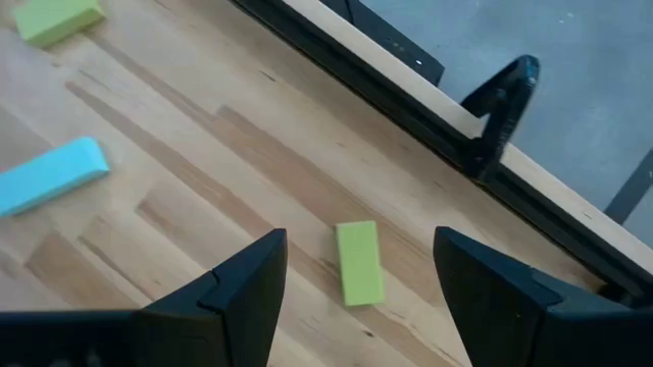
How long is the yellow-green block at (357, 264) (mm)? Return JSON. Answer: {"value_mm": 63}
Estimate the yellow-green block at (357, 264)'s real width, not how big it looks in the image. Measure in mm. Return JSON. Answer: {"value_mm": 31}
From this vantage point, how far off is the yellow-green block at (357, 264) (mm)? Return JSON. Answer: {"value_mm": 252}
